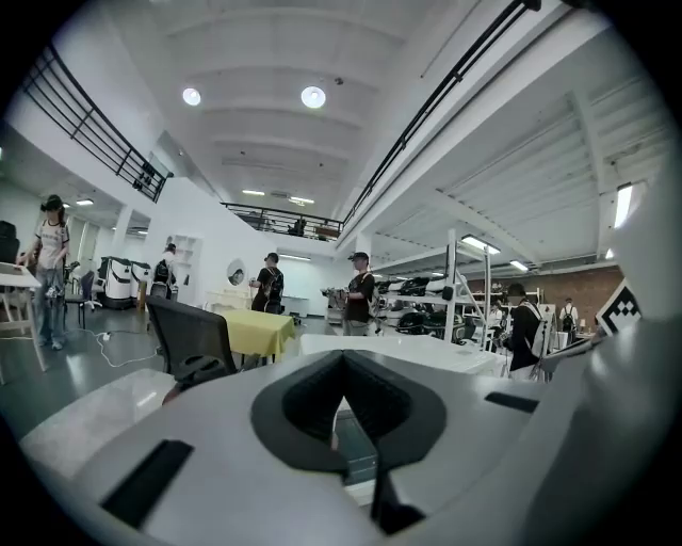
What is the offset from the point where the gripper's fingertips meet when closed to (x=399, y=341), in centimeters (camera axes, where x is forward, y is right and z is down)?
(30.5, 15.0, 13.9)

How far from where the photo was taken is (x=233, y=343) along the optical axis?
1.186m

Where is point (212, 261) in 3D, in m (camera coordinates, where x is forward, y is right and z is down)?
(3.072, -2.929, -0.251)

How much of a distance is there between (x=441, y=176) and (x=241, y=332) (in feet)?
8.081

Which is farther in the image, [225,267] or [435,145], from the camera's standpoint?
[225,267]

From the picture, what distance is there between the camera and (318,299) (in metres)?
5.671

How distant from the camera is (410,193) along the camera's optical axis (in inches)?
67.68

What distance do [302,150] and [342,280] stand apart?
4966 millimetres

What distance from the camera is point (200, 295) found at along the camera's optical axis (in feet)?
9.444

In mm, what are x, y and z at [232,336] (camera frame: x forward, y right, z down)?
(1189, -947, 552)

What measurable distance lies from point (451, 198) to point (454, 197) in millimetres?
63

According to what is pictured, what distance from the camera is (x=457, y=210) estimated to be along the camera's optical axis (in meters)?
1.975

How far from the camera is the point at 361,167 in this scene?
14.291ft

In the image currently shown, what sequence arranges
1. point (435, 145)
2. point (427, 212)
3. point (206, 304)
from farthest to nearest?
point (206, 304) > point (427, 212) > point (435, 145)

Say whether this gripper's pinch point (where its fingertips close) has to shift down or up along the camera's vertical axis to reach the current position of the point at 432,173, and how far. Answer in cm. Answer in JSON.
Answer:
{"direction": "up", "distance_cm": 105.7}

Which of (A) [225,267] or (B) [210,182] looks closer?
(A) [225,267]

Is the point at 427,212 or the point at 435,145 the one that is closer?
the point at 435,145

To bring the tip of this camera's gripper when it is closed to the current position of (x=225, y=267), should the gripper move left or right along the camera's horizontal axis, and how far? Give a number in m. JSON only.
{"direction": "left", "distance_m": 2.641}

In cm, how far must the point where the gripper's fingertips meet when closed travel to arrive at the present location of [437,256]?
152.4

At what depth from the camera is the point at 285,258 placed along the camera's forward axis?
18.027ft

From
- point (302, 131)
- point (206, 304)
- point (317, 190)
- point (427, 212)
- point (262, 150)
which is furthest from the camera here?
point (317, 190)

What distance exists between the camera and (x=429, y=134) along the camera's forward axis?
1132 mm

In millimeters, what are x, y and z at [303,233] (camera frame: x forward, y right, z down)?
(5424, -1353, -1387)

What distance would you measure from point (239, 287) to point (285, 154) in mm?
4971

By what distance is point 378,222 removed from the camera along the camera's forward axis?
257.6 centimetres

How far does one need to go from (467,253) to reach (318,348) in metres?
1.510

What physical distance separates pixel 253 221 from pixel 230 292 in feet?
9.255
